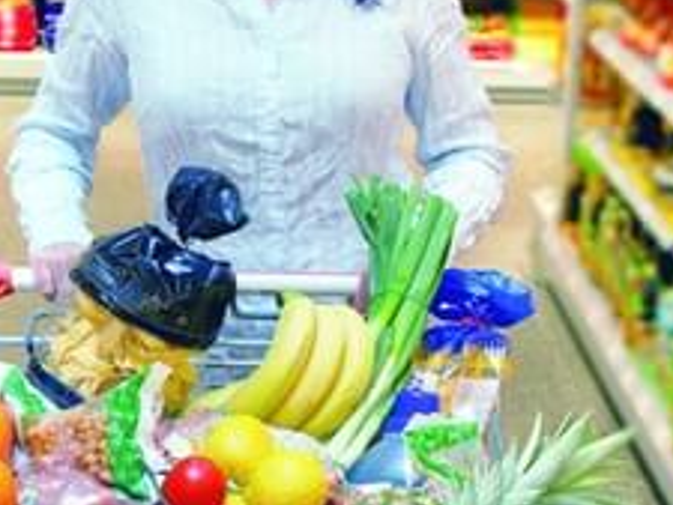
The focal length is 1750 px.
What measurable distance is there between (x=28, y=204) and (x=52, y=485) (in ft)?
1.82

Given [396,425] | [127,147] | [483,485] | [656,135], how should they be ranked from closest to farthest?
[483,485] < [396,425] < [656,135] < [127,147]

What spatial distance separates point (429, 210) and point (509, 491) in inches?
16.0

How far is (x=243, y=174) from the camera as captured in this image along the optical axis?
2442 millimetres

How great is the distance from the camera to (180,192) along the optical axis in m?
1.84

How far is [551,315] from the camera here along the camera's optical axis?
559 cm

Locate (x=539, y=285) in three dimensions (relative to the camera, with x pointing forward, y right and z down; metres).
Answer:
(5.93, 0.68, 0.11)

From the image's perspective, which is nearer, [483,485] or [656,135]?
[483,485]

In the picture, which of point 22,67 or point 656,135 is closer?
point 656,135

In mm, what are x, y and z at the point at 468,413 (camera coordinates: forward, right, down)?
(1873, 140, 173)

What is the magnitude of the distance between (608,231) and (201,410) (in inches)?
144

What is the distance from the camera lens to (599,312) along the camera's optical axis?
5.16 meters

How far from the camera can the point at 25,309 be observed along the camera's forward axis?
210 inches

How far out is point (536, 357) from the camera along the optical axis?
5198mm

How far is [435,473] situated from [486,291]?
12.4 inches

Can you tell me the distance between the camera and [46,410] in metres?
1.78

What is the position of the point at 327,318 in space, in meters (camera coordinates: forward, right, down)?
(1.83, -0.01, 0.07)

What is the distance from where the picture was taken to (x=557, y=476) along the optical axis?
162 centimetres

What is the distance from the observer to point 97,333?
5.78 feet

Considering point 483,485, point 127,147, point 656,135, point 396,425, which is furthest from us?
point 127,147

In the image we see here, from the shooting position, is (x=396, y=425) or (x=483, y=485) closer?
(x=483, y=485)

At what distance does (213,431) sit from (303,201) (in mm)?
836

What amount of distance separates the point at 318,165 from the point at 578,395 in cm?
257
